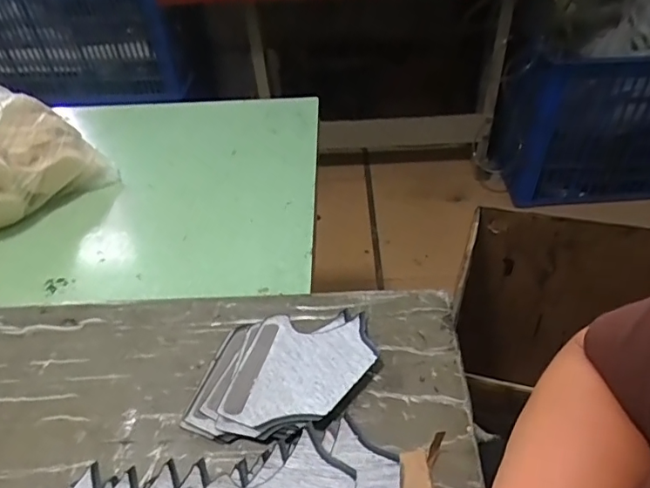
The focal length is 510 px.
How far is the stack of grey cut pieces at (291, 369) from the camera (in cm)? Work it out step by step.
Edges: (182, 419), (378, 358)
True size ≈ 17.9 cm
Apparent size = √((378 - 182)² + (419 - 358)²) = 205 px
Distance = focal length · true size / apparent size = 510 · 17.9 / 205 = 44.5 cm
